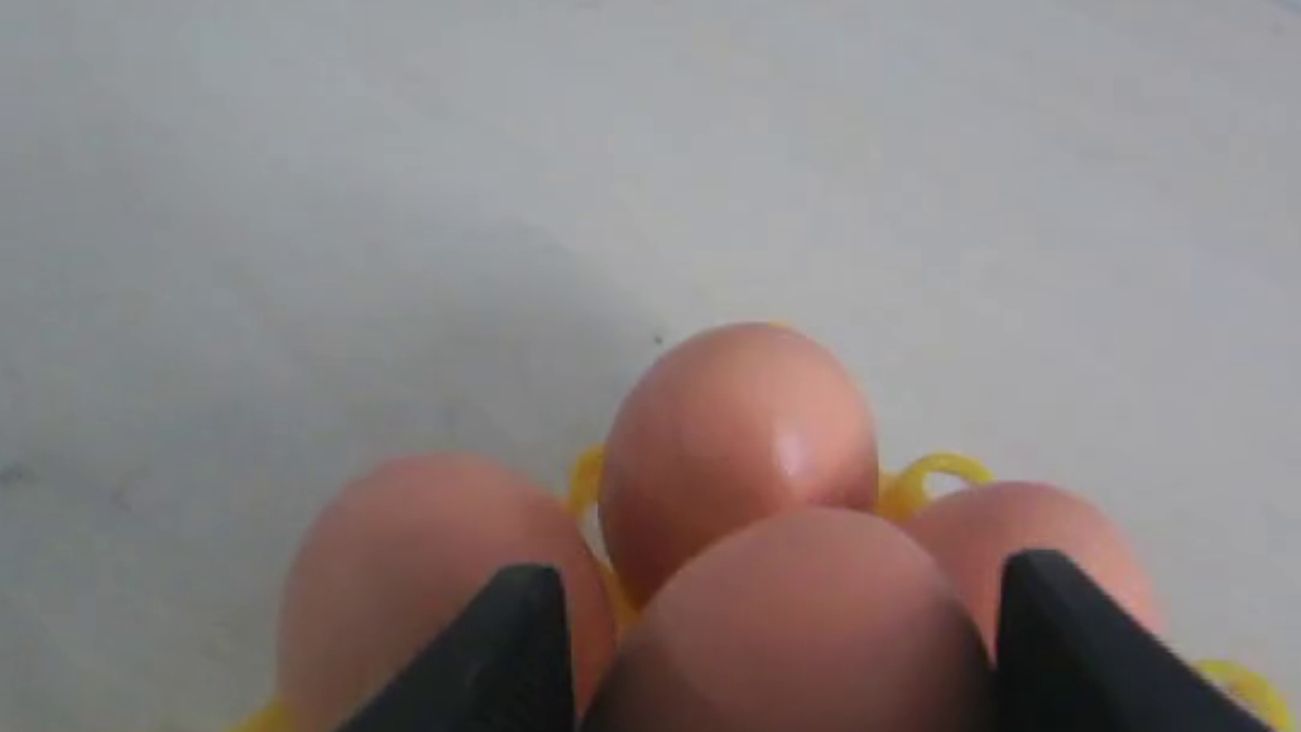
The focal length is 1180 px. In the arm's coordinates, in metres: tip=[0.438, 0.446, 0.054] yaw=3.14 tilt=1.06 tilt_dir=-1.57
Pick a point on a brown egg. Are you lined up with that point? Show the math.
Brown egg: pixel (793, 711)
Going straight down, the gripper lands at: (779, 651)
Error right in the image ≈ 0.000 m
Error up in the image ≈ -0.013 m
Image right, in the arm's axes = (cos(yaw), sin(yaw)) = (cos(3.14), sin(3.14)) = (-1.000, 0.002)
Image up, in the arm's axes = (-sin(yaw), cos(yaw)) = (-0.002, -1.000)
Move = error right × image right + error up × image up = 0.000 × (-1.000, 0.002) + (-0.013) × (-0.002, -1.000) = (0.000, 0.013) m
Goal = tip + move = (0.438, 0.446) + (0.000, 0.013) = (0.438, 0.459) m
Distance to move = √(0.000² + 0.013²) = 0.013 m
Lined up (within 0.02 m)? 0.013 < 0.02, so yes
